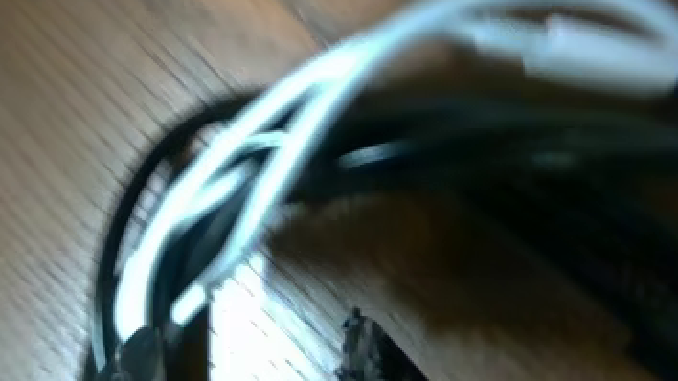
<question>Pixel (8, 198) — depth?</question>
<answer>4.9 inches.</answer>
<question>How far into the scene is pixel (104, 129), counting from the camera?</question>
<answer>4.5 inches.</answer>
<question>Between pixel (14, 138) and pixel (661, 144), what's closest to the camera?</question>
<answer>Pixel (661, 144).</answer>
<question>Is pixel (238, 39) less than 8 inches from the camera?</question>
<answer>Yes.</answer>
<question>Depth estimate for pixel (313, 196), please.</question>
<answer>3.9 inches.</answer>
<question>Please tell me the depth of pixel (508, 157) as seen from the camera.</question>
<answer>3.6 inches.</answer>
<question>Can you estimate how far pixel (508, 157) is from pixel (14, 138)?</question>
<answer>3.7 inches.</answer>
